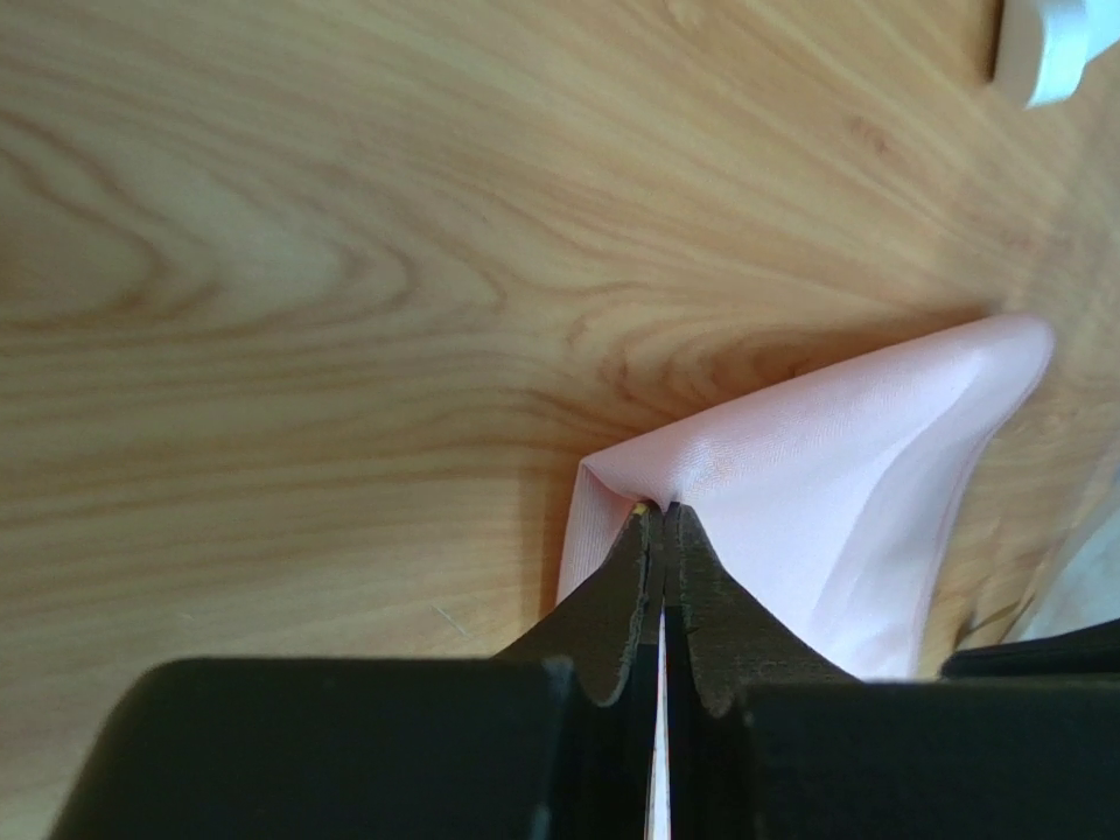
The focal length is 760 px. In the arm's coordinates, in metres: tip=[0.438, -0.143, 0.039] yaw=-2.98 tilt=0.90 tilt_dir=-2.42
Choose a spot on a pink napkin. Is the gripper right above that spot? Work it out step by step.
Pink napkin: at (820, 468)
Where the gripper would land: (573, 477)
Error right in the image ≈ 0.094 m
Error up in the image ≈ -0.033 m
Image right, in the arm's axes = (cos(yaw), sin(yaw)) = (cos(-2.98), sin(-2.98)) = (-0.987, -0.161)
Image up, in the arm's axes = (-sin(yaw), cos(yaw)) = (0.161, -0.987)
Move = error right · image right + error up · image up = 0.094 · (-0.987, -0.161) + (-0.033) · (0.161, -0.987) = (-0.098, 0.017) m
Target = tip + move = (0.438, -0.143) + (-0.098, 0.017) = (0.340, -0.126) m
Length of the move = √((-0.098)² + 0.017²) = 0.099 m
Lined up (within 0.02 m)? 0.099 ≥ 0.02, so no
